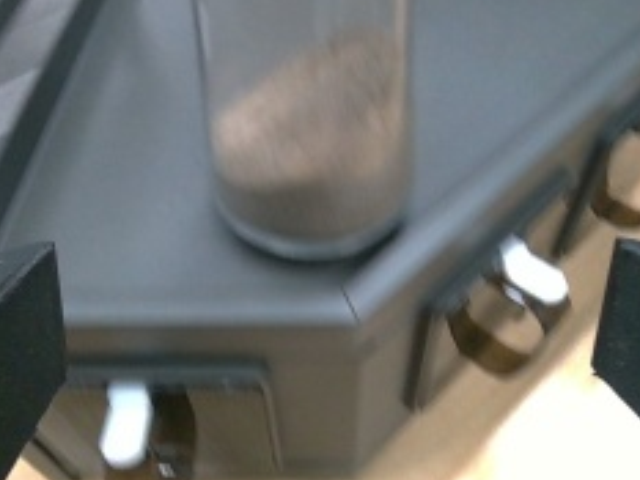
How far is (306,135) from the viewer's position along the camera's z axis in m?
0.178

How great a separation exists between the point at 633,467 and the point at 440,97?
165 millimetres

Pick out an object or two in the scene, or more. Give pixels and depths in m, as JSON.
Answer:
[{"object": "jar", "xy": [306, 78], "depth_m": 0.168}]

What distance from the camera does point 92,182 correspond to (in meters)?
0.223

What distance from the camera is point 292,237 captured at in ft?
0.645

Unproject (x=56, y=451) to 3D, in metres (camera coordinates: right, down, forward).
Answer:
(-0.102, 0.082, 0.223)

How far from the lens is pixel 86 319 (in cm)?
15.6

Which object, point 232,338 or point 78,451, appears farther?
point 78,451

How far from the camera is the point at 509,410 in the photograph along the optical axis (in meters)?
0.261

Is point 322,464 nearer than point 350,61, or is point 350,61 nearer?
point 350,61

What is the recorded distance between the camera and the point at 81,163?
0.230 metres

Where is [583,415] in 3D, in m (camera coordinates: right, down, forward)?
(0.108, 0.073, 0.259)

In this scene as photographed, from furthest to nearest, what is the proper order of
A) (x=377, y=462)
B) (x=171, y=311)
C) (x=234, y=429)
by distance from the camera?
(x=377, y=462), (x=234, y=429), (x=171, y=311)

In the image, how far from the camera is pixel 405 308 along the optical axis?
0.563 ft

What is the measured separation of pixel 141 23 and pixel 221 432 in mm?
210

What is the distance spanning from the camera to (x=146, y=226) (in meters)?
0.209

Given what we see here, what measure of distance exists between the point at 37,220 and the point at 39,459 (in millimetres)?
94
